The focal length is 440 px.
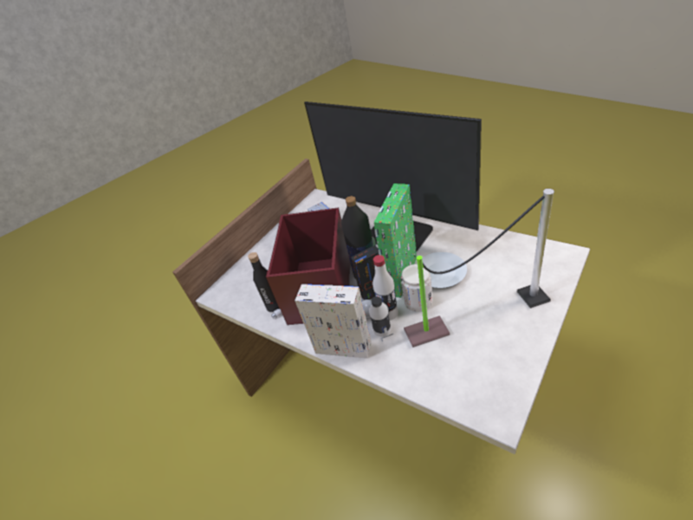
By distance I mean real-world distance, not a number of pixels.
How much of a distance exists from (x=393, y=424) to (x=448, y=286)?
0.714 meters

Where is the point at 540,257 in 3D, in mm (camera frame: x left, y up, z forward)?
(-526, 6, 1190)

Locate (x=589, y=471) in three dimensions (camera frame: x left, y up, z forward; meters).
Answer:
(-0.843, -0.732, 1.519)

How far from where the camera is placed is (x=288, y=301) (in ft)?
4.356

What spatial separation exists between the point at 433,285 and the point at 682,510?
106.2cm

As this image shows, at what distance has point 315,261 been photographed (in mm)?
1608

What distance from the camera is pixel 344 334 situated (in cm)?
119.9

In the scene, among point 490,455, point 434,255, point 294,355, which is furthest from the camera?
point 294,355

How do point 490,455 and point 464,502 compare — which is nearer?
point 464,502

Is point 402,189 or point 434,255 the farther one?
point 434,255

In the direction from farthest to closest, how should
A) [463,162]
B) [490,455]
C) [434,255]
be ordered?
1. [490,455]
2. [434,255]
3. [463,162]

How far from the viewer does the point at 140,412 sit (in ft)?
6.692

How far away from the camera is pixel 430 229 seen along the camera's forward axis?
1.614 m

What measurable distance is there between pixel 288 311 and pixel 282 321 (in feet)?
0.252

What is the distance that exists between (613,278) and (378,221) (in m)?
1.508

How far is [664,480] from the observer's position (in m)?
1.457

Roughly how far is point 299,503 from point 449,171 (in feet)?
4.250

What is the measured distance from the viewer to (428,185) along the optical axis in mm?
1404

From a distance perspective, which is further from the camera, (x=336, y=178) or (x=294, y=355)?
(x=294, y=355)

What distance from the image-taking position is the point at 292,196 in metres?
1.868

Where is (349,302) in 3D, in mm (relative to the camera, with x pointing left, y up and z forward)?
(-8, -108, 1105)

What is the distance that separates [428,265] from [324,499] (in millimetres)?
940

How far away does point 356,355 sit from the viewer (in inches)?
49.55
